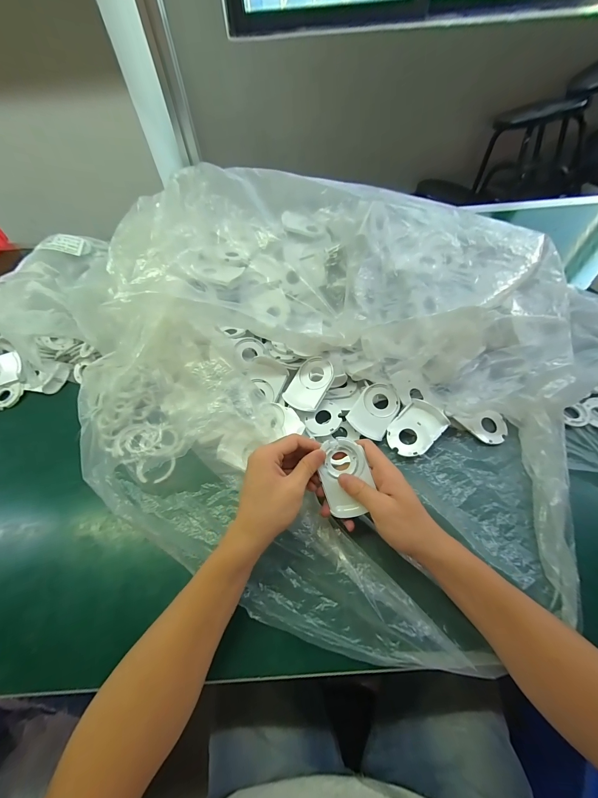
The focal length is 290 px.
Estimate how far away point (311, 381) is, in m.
0.423
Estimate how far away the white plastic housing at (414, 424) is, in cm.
39.0
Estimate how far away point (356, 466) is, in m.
0.318
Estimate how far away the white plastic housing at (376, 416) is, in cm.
41.3
